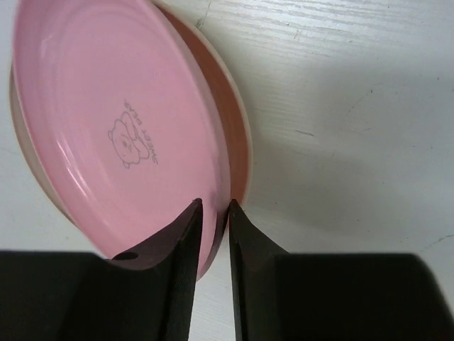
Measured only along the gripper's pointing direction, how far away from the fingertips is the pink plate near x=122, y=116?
~7.4 cm
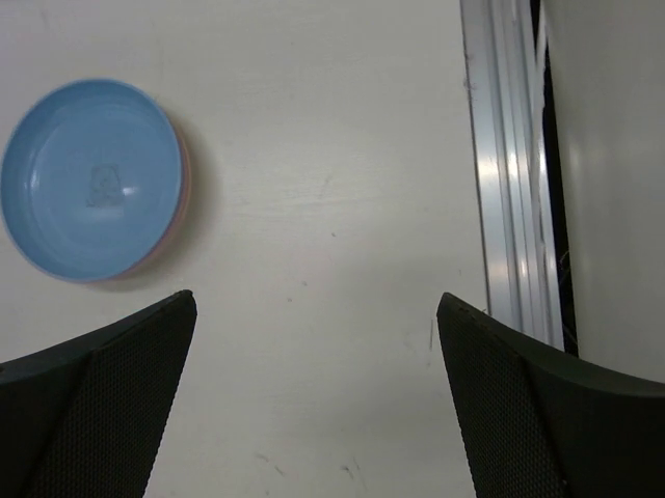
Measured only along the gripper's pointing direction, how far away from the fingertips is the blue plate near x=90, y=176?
~24.7 cm
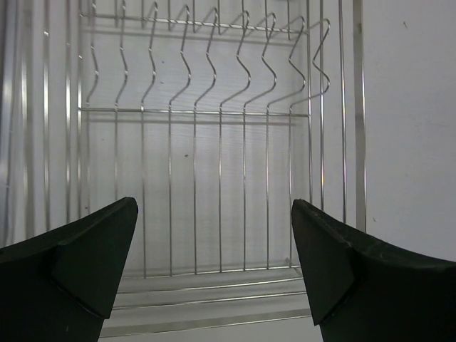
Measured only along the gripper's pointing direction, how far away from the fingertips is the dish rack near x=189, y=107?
~20.9 cm
